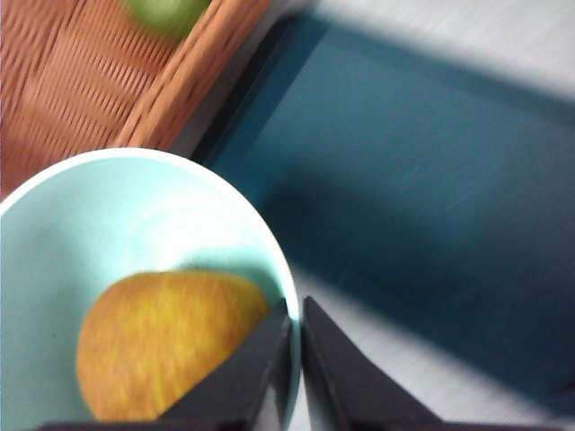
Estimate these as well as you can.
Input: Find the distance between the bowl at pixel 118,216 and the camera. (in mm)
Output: Roughly 147 millimeters
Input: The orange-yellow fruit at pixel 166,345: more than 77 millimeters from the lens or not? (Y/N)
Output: Y
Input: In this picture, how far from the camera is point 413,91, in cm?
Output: Roughly 25.4 centimeters
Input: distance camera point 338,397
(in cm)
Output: Roughly 7.2 centimeters
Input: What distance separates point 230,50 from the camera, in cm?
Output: Roughly 28.5 centimeters
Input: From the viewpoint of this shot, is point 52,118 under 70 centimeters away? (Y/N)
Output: Y
